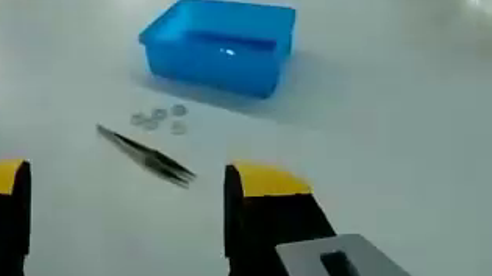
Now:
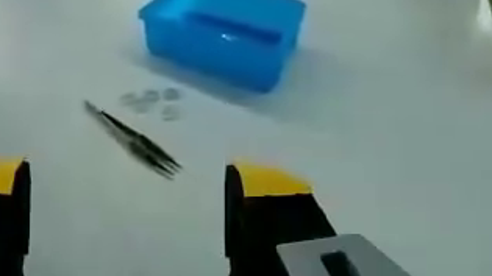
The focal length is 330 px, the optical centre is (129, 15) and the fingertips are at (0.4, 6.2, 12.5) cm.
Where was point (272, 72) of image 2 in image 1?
[270, 79]
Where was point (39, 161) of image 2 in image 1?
[43, 169]
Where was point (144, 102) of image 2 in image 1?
[153, 120]
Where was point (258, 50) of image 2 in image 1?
[255, 59]
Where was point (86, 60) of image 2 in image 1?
[92, 86]
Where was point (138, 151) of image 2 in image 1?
[154, 165]
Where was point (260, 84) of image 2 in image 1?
[259, 91]
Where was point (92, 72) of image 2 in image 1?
[100, 97]
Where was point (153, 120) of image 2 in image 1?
[163, 136]
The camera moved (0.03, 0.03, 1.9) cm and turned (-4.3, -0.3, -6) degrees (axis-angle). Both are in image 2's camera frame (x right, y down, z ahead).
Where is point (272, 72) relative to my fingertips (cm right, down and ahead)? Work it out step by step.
In image 1: (270, 79)
Lens distortion: too large to triangulate
Estimated depth: about 28.9 cm
Right of the camera: about 13.5 cm
Down from the camera: about 5.4 cm
From the fingertips = (right, down, depth) - fingertips = (13.5, 5.4, 28.9) - (0.4, 6.2, 12.5) = (13.1, -0.8, 16.4) cm
Between the fingers? no
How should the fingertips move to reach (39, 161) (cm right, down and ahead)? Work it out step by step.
In image 1: (43, 169)
Lens distortion: too large to triangulate
Estimated depth: about 25.9 cm
Right of the camera: about -7.8 cm
Down from the camera: about 12.7 cm
From the fingertips = (right, down, depth) - fingertips = (-7.8, 12.7, 25.9) - (0.4, 6.2, 12.5) = (-8.2, 6.5, 13.4) cm
Between the fingers? no
